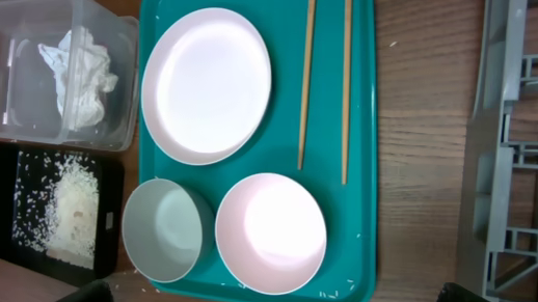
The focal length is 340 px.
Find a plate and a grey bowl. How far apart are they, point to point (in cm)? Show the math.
Plate: at (207, 85), depth ≈ 41.4 cm
Grey bowl: at (161, 229), depth ≈ 42.8 cm
Gap across the image ≈ 19.0 cm
Depth gap = 42.8 − 41.4 = 1.4 cm
Distance = √(gap across the image² + depth gap²) = √(19.0² + 1.4²) = 19.1 cm
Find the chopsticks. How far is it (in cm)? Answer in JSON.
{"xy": [305, 85], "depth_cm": 36.1}
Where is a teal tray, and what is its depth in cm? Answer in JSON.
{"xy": [360, 147], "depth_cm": 34.2}
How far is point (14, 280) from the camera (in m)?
0.588
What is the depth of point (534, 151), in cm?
25.9
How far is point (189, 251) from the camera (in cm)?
41.4
